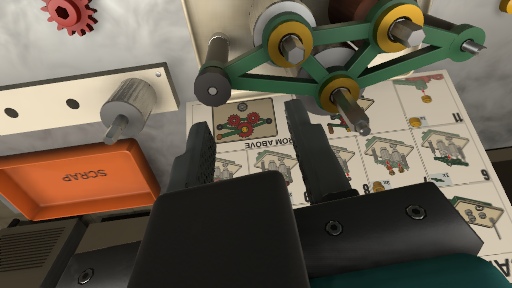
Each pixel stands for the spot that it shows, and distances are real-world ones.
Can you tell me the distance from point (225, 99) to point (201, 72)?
28 millimetres

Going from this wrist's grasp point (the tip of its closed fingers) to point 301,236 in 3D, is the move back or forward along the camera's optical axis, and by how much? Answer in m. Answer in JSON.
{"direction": "back", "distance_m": 0.091}

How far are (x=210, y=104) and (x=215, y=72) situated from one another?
27 millimetres

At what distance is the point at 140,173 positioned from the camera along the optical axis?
0.459 metres

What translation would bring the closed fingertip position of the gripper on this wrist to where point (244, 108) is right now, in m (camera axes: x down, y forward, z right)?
(-0.044, 0.249, -0.014)

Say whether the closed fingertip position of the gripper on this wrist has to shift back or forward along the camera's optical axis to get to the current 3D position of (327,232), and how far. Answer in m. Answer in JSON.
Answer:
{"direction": "back", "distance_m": 0.092}

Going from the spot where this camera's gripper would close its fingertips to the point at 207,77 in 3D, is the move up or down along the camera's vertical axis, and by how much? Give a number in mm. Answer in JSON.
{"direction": "up", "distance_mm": 39}

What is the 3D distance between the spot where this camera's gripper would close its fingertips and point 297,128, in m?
0.041

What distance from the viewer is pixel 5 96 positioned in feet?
1.229

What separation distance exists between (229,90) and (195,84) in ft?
0.087

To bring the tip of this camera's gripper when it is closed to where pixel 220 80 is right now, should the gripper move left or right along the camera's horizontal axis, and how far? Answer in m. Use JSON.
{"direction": "left", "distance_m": 0.023}

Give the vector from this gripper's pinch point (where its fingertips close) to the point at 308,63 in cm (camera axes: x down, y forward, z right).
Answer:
(-5.4, 5.4, 4.8)

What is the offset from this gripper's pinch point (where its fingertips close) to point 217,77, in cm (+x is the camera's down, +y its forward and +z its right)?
(-3.9, 3.9, -2.5)

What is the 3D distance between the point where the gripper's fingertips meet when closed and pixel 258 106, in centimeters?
25.4

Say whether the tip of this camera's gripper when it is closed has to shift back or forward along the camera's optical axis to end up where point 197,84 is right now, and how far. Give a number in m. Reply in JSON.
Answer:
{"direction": "forward", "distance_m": 0.041}

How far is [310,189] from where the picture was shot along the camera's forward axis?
97 millimetres

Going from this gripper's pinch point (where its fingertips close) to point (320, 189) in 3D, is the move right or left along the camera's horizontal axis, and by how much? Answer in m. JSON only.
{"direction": "right", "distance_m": 0.028}

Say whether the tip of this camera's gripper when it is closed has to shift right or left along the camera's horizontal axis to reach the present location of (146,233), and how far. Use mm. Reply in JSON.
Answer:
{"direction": "left", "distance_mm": 18}

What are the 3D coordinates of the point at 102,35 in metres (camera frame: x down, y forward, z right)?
(-0.149, 0.354, -0.210)

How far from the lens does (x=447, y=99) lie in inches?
15.52
